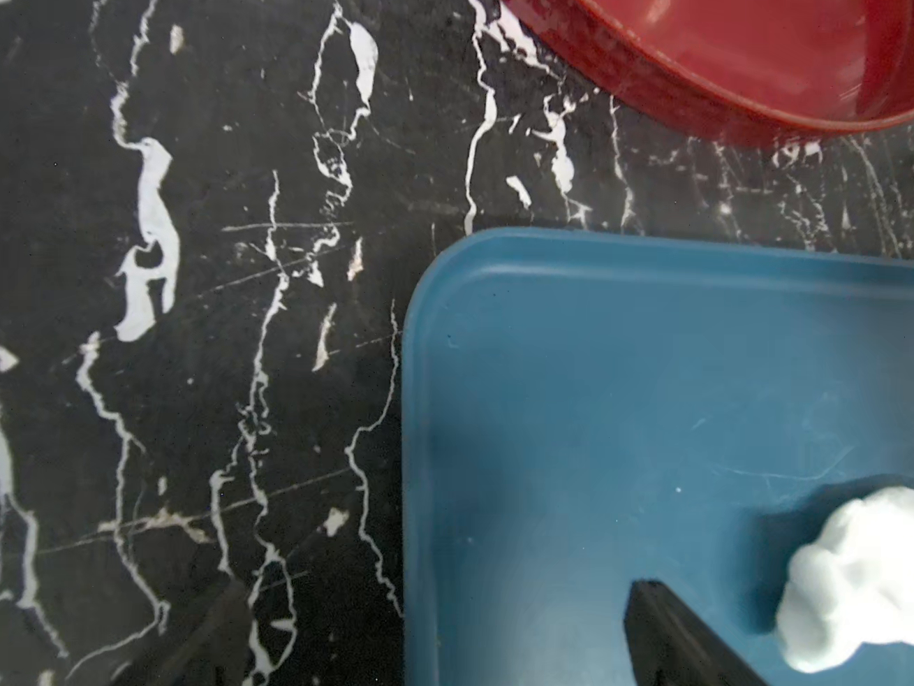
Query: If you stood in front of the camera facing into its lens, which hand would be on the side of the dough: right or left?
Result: Left.
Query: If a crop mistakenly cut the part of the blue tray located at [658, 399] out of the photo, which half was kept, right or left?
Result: Left.
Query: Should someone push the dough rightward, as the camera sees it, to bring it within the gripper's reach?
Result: No.
